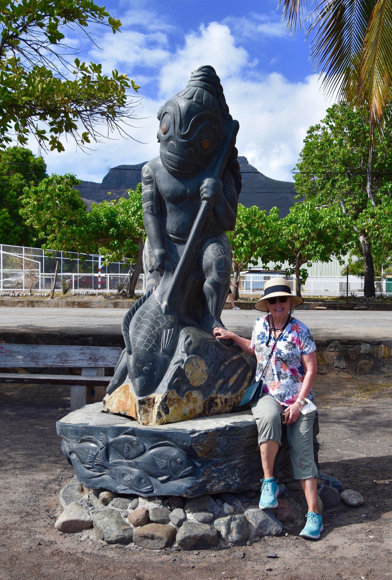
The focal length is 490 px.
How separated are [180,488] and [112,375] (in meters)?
4.12

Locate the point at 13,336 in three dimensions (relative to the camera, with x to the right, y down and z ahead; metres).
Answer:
(-2.81, 0.72, 7.61)

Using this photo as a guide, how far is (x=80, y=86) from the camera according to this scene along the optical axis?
5.66 meters

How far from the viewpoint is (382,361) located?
7.27 meters

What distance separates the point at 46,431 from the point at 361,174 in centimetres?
1804

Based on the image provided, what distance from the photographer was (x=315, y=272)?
118ft

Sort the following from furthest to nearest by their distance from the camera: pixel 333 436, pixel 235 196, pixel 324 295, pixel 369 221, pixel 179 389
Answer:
pixel 324 295 > pixel 369 221 > pixel 333 436 > pixel 235 196 > pixel 179 389

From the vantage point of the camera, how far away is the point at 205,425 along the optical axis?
2.86m

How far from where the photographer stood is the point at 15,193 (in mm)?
28109

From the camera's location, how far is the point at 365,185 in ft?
66.1

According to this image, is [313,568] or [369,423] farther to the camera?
[369,423]

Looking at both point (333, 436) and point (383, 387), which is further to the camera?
point (383, 387)

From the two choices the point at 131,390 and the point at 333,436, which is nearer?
the point at 131,390

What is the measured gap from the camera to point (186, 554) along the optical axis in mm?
2613

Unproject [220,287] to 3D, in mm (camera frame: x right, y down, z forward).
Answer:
(167, -19, 3357)

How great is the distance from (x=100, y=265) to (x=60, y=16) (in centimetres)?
1847

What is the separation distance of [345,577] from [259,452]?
2.66 feet

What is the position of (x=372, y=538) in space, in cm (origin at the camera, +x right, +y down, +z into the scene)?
(97, 137, 273)

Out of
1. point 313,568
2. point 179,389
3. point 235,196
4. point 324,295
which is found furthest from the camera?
point 324,295

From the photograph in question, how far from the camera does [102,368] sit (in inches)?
227

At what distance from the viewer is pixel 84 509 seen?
9.68ft

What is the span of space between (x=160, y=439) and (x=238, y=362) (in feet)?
2.38

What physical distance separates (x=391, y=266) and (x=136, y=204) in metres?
20.4
